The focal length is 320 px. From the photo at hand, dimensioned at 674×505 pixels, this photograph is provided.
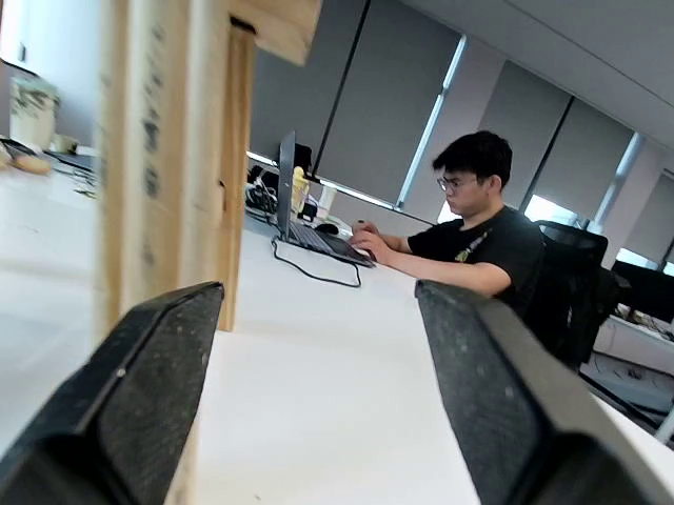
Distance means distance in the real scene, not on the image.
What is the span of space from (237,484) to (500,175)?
106.0 centimetres

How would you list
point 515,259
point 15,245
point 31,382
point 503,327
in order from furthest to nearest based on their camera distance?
point 515,259 → point 15,245 → point 31,382 → point 503,327

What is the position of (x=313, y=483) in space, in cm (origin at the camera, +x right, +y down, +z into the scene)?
(-0.8, 10.4, 15.6)

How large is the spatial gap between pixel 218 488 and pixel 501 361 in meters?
0.135

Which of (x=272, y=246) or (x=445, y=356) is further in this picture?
(x=272, y=246)

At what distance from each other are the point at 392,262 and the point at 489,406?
86.8 cm

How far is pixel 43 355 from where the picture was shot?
0.171 m

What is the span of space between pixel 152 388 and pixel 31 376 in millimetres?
146

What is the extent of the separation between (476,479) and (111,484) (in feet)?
0.233

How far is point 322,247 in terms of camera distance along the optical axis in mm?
779

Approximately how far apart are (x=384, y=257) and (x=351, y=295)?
0.433 m

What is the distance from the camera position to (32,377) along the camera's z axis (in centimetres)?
15.4

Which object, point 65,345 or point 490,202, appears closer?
point 65,345

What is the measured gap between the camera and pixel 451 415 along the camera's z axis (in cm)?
7.9

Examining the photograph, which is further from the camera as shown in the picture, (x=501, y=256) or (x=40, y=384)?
(x=501, y=256)

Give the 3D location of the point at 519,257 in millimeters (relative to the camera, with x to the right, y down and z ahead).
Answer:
(534, -39, 900)

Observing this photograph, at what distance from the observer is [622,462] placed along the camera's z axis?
0.042 m

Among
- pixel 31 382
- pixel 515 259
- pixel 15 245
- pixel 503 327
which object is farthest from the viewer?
pixel 515 259

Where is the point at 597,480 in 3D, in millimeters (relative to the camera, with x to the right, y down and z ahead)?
(38, 30, 45)

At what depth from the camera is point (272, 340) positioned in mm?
276

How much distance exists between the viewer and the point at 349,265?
0.743 meters

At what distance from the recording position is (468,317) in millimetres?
69

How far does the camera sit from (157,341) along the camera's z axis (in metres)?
0.065
